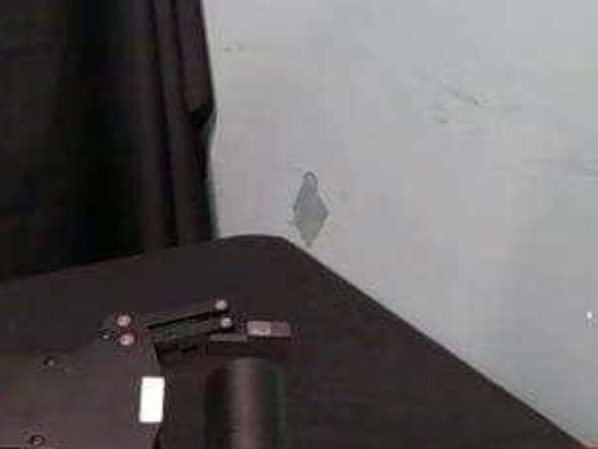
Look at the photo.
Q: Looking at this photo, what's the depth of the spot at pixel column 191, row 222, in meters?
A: 0.971 m.
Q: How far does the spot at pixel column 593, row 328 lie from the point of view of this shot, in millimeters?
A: 472 mm.
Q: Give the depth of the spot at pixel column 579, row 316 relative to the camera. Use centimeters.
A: 48.0 cm.
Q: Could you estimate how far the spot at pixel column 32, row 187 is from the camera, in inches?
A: 34.8 in.
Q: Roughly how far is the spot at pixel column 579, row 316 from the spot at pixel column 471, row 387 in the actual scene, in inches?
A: 3.7 in.
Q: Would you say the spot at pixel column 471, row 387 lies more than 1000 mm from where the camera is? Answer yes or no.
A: No.
